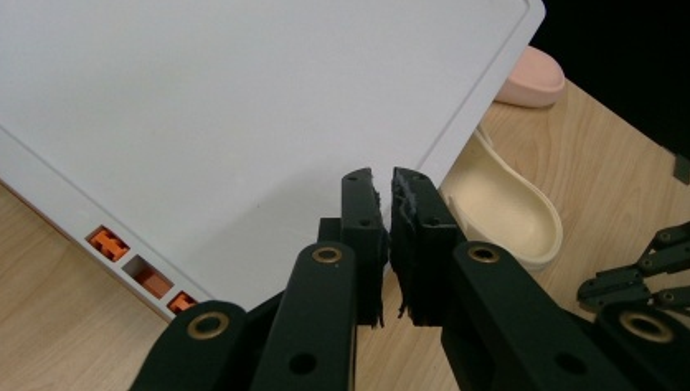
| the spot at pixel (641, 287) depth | 23 centimetres |
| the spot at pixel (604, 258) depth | 35 centimetres |
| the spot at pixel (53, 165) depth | 10 centimetres |
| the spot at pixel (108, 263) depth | 9 centimetres |
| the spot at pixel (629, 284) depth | 23 centimetres |
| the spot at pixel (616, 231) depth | 37 centimetres |
